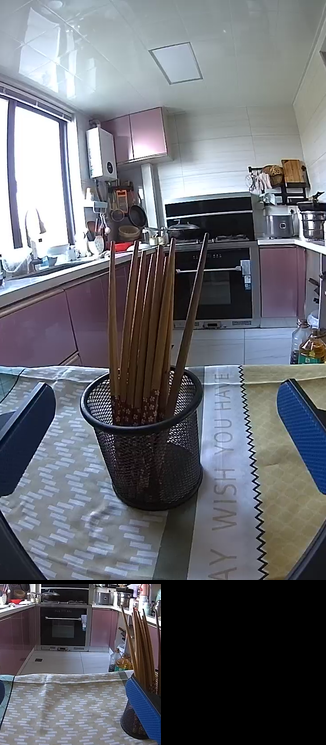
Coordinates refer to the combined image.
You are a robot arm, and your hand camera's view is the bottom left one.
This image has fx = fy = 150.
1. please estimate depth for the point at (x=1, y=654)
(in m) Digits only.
1.15
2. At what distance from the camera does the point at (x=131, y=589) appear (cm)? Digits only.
188
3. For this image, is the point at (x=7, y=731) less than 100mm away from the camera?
No
